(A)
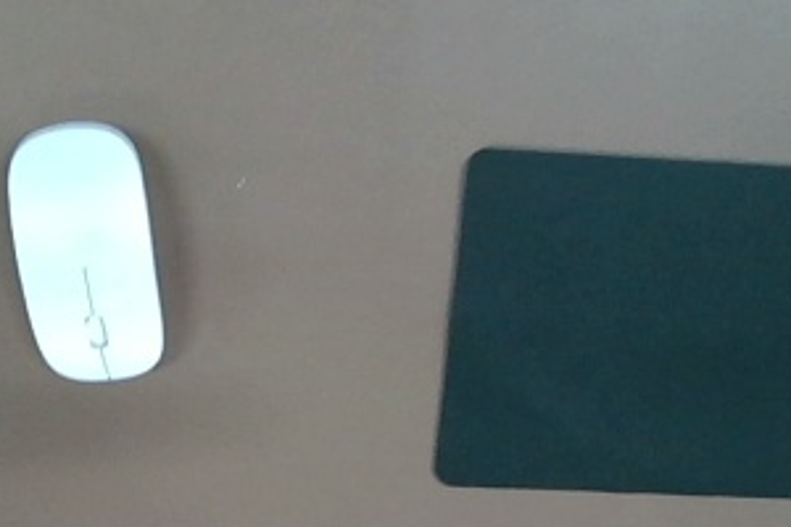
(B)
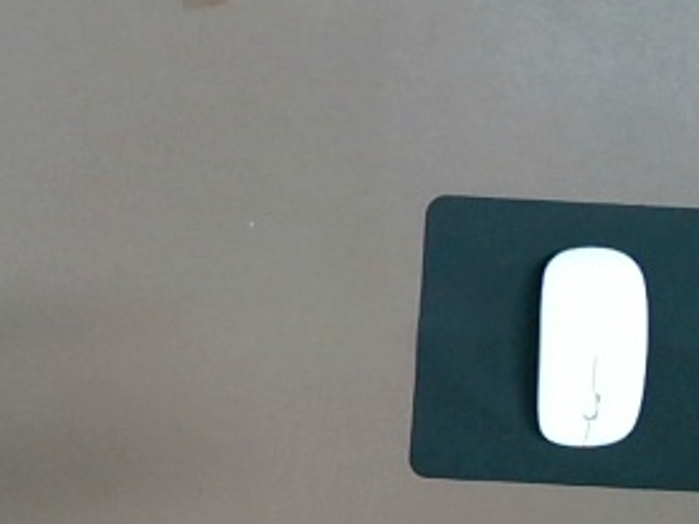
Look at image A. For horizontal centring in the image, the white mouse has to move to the right.
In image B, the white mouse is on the right.
